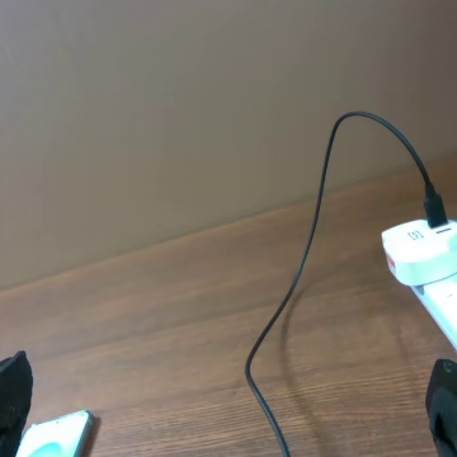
The phone closer than 0.2 metres to the fingertips?
no

